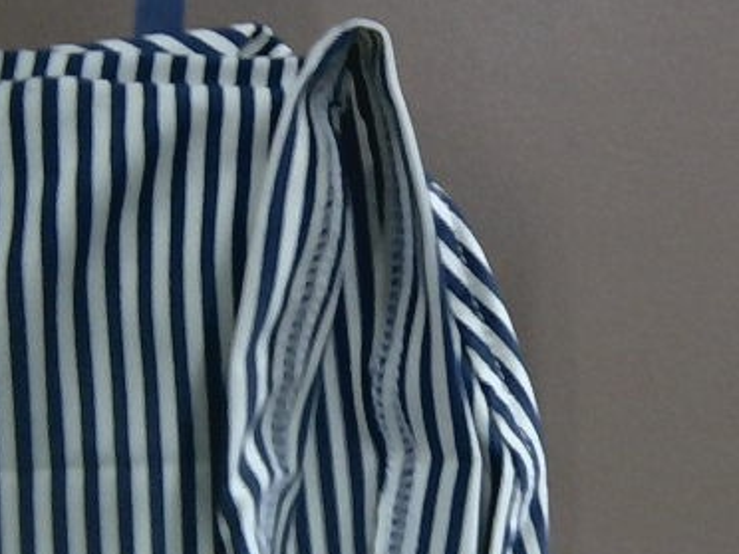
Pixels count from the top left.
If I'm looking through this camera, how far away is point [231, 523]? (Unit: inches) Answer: approximately 7.1 in
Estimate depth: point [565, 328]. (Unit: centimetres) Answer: approximately 20.1 cm
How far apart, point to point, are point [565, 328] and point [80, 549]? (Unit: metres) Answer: approximately 0.109 m
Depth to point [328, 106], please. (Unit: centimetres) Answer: approximately 18.8 cm
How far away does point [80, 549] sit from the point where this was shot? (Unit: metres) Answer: approximately 0.184 m
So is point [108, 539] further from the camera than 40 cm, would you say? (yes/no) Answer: no
